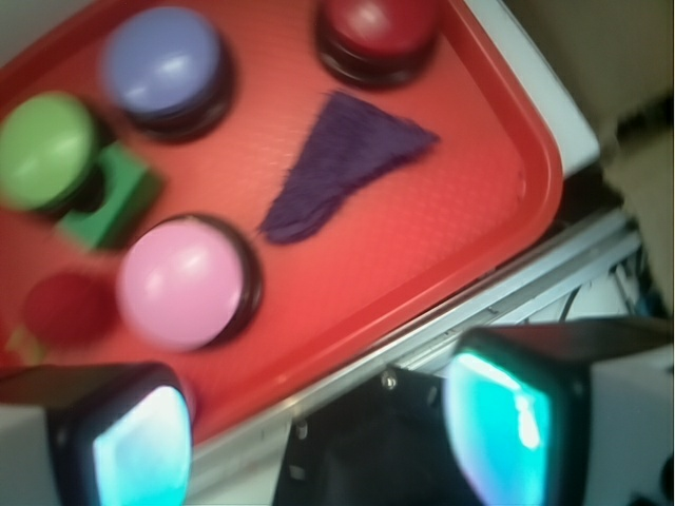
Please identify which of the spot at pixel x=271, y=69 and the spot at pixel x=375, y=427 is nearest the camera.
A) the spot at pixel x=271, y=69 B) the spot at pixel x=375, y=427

B

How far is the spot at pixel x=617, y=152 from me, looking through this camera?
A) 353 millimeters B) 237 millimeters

B

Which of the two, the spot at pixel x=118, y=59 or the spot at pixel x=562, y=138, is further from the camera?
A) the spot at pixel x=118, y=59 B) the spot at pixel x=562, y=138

B

